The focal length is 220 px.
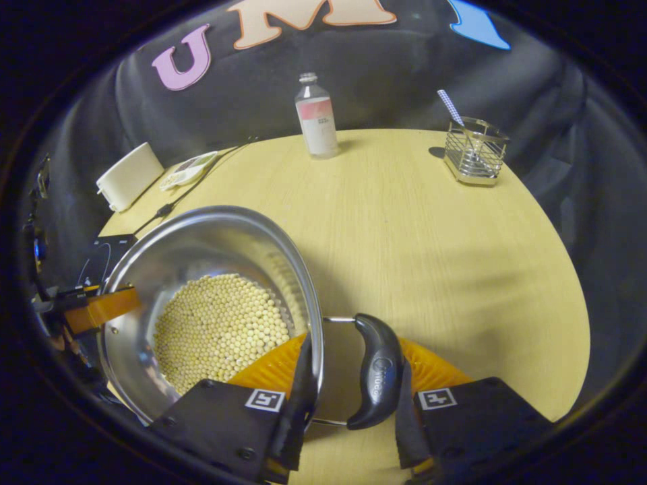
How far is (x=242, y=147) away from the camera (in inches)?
21.28

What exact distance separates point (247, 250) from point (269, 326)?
8.4 centimetres

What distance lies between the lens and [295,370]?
0.290 feet

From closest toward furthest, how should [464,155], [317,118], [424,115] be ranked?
[464,155] → [317,118] → [424,115]

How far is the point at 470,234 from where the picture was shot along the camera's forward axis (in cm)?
22.4

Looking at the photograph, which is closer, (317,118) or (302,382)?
(302,382)

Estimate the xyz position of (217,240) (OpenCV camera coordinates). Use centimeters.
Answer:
(-11.1, -0.3, 20.9)

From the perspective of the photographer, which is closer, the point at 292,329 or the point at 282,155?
the point at 292,329

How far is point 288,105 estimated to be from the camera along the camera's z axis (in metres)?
0.46

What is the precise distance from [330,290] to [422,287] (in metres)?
0.09

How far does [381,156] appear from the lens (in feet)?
1.22

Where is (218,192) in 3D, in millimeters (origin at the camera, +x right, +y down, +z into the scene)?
(-212, -112, 389)

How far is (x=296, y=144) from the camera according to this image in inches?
18.60

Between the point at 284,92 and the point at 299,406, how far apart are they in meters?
0.63

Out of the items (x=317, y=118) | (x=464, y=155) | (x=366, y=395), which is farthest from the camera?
(x=317, y=118)

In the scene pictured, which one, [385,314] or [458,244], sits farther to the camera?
[458,244]

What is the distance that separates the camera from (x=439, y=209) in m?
0.26

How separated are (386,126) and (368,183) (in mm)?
301

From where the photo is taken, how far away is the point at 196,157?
540mm

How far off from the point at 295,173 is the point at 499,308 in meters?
0.38

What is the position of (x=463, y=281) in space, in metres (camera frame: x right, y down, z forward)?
(0.143, 0.046, 0.187)

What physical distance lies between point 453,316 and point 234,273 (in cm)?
23.6

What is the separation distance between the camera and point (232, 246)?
0.21 metres
